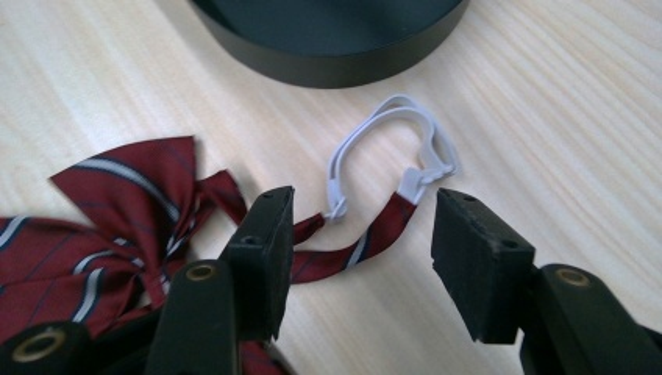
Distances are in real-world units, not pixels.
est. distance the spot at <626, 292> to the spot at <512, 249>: 12.4 centimetres
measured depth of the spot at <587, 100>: 16.0 centimetres
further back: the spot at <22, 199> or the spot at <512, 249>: The spot at <22, 199>
